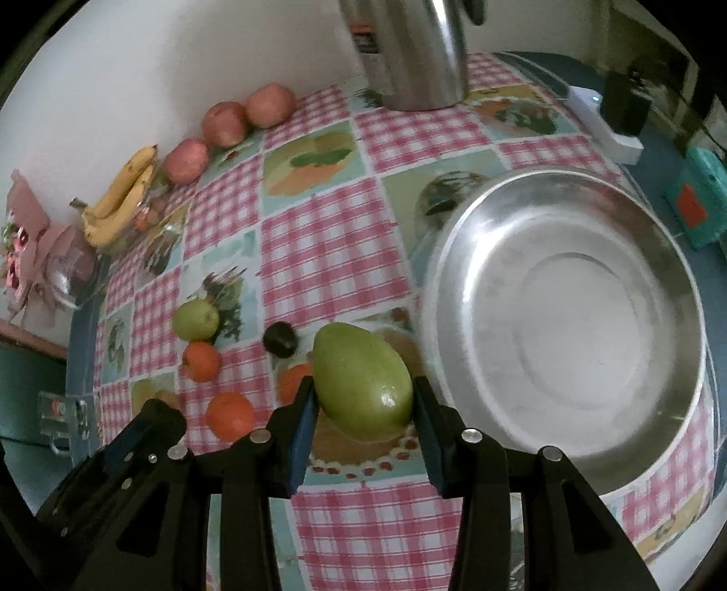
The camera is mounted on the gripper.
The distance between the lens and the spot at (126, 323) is 0.304 m.
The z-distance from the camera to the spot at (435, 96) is 0.231 m.
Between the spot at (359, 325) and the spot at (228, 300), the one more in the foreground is the spot at (359, 325).
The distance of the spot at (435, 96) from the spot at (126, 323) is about 0.505 m.
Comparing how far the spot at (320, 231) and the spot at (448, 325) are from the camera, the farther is the spot at (320, 231).
